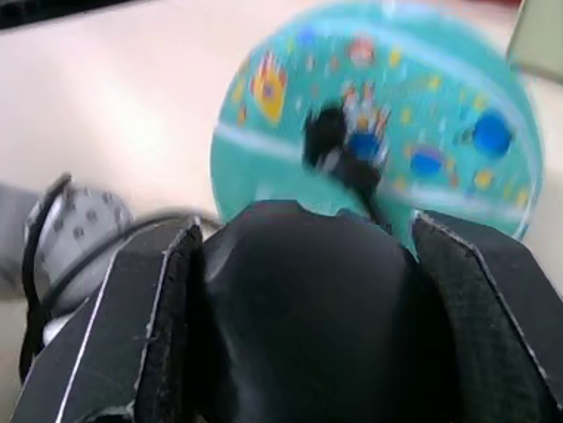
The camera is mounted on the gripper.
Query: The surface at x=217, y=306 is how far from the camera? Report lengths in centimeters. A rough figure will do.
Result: around 7 cm
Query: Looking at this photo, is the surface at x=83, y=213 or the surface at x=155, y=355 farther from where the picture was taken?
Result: the surface at x=83, y=213
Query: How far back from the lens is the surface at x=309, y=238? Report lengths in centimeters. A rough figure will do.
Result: around 8 cm
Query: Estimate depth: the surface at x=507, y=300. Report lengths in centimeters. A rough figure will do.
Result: around 7 cm
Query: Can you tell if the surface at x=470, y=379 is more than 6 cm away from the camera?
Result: yes
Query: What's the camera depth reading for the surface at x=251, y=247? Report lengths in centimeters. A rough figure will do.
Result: around 8 cm
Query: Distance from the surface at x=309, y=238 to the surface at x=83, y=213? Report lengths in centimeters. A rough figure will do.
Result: around 24 cm
